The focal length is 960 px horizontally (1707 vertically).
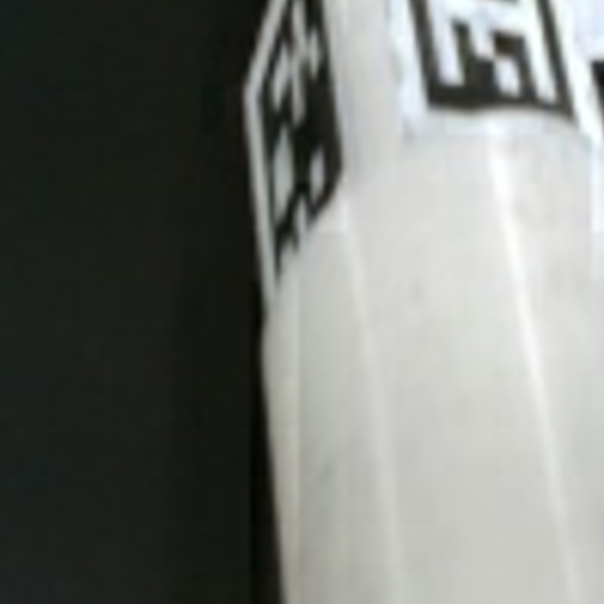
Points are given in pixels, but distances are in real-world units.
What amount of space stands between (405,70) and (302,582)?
0.099 ft

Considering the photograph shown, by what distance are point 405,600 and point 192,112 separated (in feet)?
0.261

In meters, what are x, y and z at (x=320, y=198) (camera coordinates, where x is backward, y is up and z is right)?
(-0.103, 0.006, 0.002)

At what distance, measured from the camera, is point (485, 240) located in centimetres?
9.1

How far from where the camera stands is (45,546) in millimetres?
139

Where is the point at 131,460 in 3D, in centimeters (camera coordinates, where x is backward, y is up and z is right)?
(-13.9, -1.2, -2.3)

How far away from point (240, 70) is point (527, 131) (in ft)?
0.223

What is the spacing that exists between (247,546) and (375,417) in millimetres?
46

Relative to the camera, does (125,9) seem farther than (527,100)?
Yes

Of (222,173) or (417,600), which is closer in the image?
(417,600)

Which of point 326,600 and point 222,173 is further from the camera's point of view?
point 222,173

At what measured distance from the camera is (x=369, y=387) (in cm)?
9.1

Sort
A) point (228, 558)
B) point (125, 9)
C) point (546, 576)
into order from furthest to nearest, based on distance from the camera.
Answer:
point (125, 9)
point (228, 558)
point (546, 576)

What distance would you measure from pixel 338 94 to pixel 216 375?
0.151 feet

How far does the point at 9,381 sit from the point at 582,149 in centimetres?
8.7

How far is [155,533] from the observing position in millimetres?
136

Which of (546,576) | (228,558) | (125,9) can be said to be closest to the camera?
(546,576)

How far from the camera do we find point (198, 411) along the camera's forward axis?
0.457ft

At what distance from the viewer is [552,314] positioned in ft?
0.291

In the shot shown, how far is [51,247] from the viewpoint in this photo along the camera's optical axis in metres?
0.152

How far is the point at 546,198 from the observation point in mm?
93

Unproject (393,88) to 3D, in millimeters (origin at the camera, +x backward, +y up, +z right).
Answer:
(-96, 12, 9)

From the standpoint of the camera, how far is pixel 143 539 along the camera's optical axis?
13.6 cm
